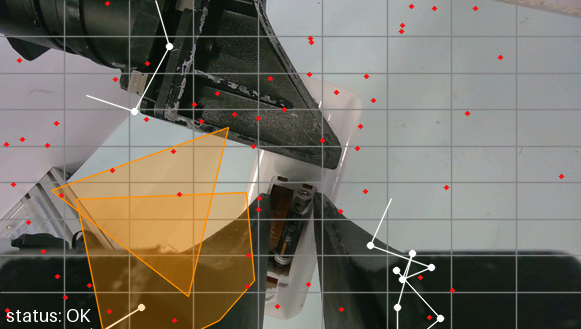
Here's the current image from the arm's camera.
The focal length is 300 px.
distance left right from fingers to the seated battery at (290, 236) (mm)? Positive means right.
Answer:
-1
